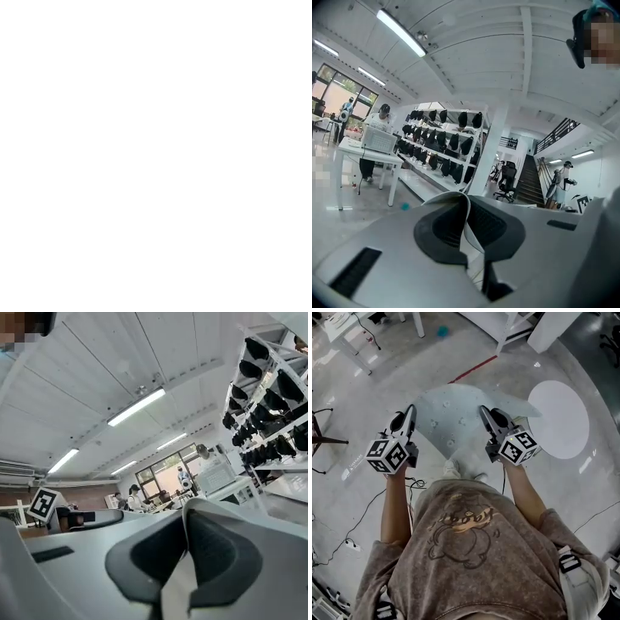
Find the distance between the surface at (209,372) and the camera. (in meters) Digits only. 2.09
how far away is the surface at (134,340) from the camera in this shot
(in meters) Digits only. 1.32
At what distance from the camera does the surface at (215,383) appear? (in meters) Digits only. 2.62
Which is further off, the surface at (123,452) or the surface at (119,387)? surface at (123,452)
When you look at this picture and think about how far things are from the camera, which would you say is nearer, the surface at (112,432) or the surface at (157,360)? surface at (157,360)
